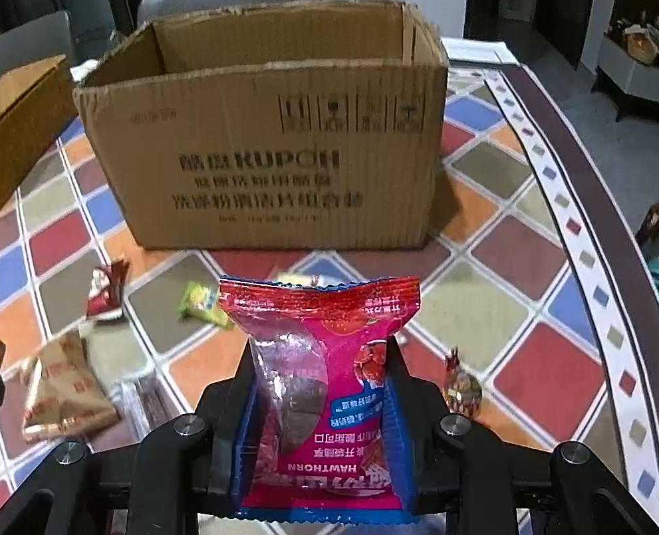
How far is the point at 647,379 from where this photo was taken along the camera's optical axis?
0.732 feet

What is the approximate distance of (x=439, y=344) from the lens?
0.853ft

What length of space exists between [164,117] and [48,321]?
19.9 centimetres

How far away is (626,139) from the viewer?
1.650m

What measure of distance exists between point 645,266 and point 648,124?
2.314m

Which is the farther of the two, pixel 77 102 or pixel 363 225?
pixel 363 225

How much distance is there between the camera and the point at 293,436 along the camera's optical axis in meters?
0.093

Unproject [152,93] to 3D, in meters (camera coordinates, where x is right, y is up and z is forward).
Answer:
(-0.102, 0.099, 0.205)

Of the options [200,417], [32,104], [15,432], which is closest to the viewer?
[200,417]

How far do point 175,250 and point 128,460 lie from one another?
273 mm

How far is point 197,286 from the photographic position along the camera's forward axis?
29.0 cm

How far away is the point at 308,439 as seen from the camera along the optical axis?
0.093m

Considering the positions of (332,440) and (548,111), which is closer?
(332,440)

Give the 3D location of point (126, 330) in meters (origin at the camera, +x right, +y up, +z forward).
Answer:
(-0.148, -0.049, 0.274)

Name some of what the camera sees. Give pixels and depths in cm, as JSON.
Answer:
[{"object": "beige packet", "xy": [66, 398], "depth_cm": 21.1}, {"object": "open cardboard box", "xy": [268, 152], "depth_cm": 23.9}, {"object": "pink hawthorn snack packet", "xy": [322, 378], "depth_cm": 9.8}]

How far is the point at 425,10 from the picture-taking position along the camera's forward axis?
1.188 m

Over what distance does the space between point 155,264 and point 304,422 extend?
0.259 m

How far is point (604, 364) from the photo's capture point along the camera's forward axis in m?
0.237
